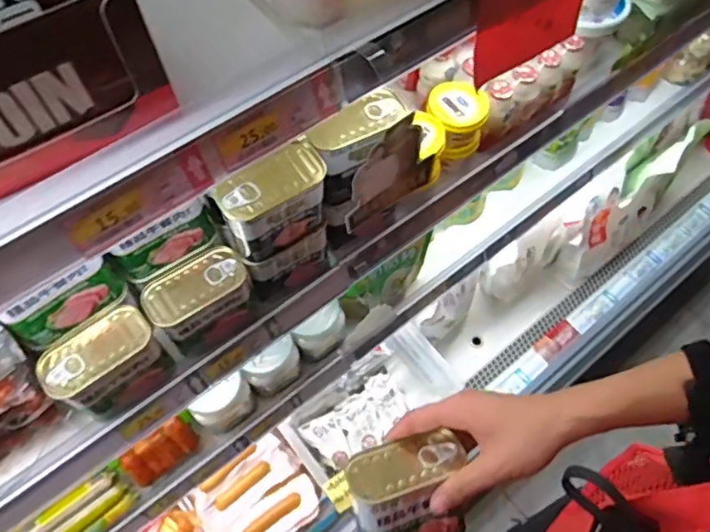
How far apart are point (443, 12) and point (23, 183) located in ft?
1.07

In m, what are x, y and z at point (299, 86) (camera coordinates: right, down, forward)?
(-0.038, -0.125, 0.400)

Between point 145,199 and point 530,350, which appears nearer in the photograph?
point 145,199

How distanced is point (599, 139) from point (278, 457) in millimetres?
898

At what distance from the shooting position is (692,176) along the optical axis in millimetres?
1471

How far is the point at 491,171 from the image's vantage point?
29.69 inches

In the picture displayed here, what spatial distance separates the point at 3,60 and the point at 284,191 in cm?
24.0

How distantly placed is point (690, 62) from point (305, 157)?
1.06 metres

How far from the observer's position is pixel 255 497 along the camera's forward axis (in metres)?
1.05

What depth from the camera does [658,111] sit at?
1230 mm

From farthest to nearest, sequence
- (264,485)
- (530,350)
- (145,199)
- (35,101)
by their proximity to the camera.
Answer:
(530,350)
(264,485)
(145,199)
(35,101)

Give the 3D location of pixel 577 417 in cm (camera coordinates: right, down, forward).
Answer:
(17.2, 11.7, 43.8)

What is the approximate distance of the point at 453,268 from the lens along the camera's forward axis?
3.289ft

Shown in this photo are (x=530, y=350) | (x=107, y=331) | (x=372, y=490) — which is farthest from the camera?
(x=530, y=350)

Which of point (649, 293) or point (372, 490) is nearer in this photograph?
point (372, 490)

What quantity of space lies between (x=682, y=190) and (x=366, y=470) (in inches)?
52.43

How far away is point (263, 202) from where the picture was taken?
0.50 metres

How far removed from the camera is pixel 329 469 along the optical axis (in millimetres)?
1067

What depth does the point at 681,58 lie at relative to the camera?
118.4 cm

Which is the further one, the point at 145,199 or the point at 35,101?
the point at 145,199

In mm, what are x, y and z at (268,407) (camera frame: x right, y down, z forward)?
(-134, 220, 897)

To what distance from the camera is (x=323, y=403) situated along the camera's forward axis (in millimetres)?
1116

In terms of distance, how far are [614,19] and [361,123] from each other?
1.439 ft
